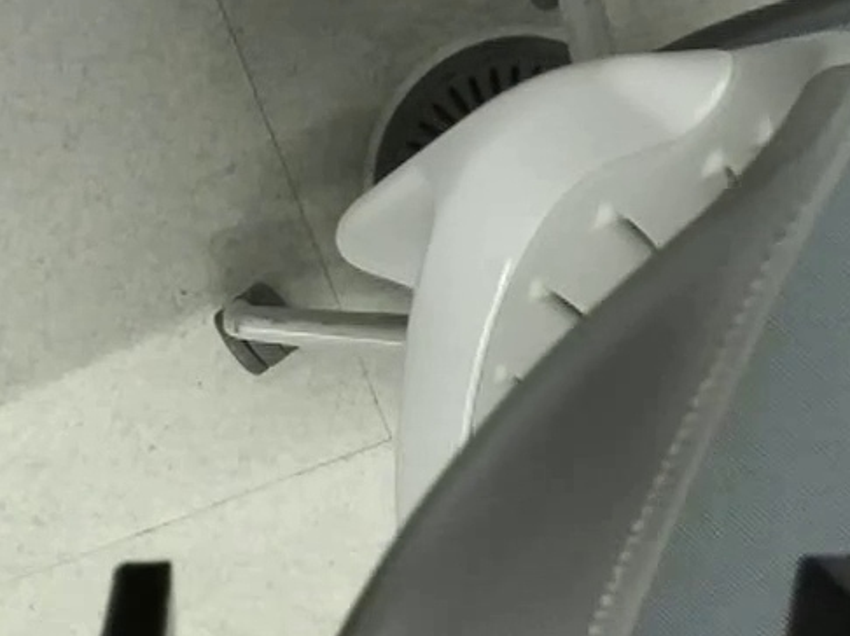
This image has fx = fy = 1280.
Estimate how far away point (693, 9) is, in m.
1.024
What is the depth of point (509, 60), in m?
1.037
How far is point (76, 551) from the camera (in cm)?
118.1
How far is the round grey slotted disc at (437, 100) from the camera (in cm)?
100.8
